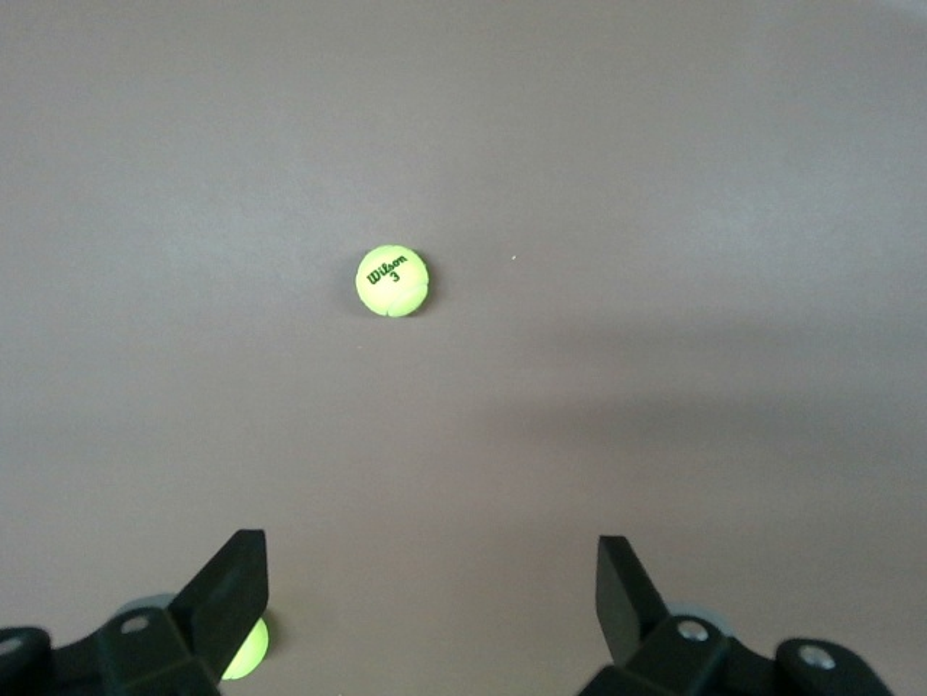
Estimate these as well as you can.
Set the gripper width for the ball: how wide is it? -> 6.9 centimeters
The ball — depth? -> 51.7 centimeters
